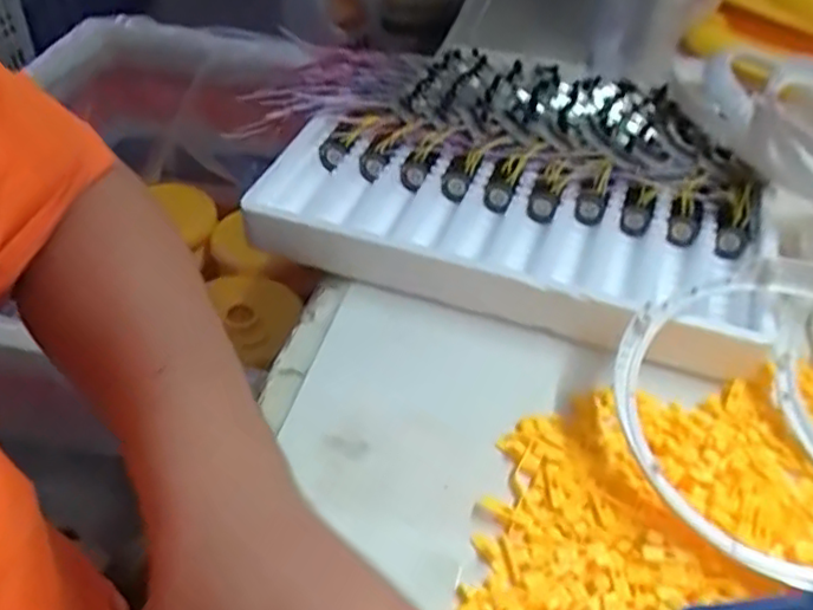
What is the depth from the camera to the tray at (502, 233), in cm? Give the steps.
Edge pixels: (242, 202), (762, 344)
Physical span across the view ~ 39.4 cm
Apparent span = sqrt((762 - 242)**2 + (344 - 202)**2) = 539 px
Focal length ~ 760 px
Distance = focal length * physical span / apparent span = 760 * 39.4 / 539 = 55.6 cm
